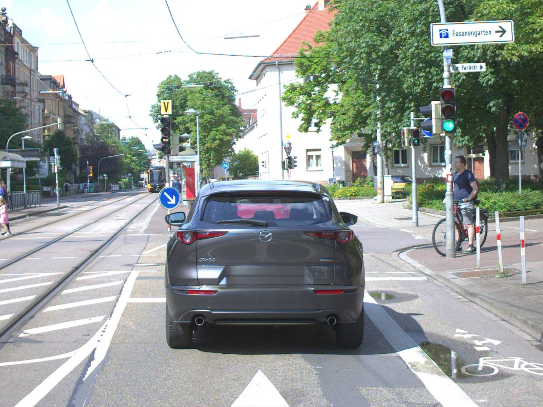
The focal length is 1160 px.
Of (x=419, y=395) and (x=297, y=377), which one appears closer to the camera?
(x=419, y=395)

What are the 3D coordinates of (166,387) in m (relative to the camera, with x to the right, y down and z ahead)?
(-0.78, 1.36, 8.68)

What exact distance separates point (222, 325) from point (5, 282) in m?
8.60

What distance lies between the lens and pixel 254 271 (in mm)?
9623

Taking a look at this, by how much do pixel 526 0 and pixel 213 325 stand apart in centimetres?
2340

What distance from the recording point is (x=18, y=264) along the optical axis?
823 inches

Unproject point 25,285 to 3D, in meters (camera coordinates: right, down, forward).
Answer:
(-3.54, 1.17, 16.74)

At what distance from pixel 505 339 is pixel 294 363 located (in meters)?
2.65

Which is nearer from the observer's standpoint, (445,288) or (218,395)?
(218,395)

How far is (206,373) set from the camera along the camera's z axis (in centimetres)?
925

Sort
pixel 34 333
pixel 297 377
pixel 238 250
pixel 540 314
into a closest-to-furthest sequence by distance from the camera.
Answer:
pixel 297 377, pixel 238 250, pixel 34 333, pixel 540 314

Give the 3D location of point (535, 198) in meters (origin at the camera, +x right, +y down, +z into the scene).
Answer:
(8.79, -0.15, 38.77)

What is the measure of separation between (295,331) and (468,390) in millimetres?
1770

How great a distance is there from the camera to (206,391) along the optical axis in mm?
8558

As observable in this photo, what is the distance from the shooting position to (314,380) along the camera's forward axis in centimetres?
903

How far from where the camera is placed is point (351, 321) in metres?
9.73

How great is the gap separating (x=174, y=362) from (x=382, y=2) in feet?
106

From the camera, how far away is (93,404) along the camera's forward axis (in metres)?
7.94

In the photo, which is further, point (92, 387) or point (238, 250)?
point (238, 250)

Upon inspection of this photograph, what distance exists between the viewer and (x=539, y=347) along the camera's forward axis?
35.6 ft

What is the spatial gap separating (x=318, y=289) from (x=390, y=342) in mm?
1720

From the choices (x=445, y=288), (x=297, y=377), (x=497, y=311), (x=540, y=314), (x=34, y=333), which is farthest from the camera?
(x=445, y=288)

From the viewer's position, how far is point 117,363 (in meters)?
9.69
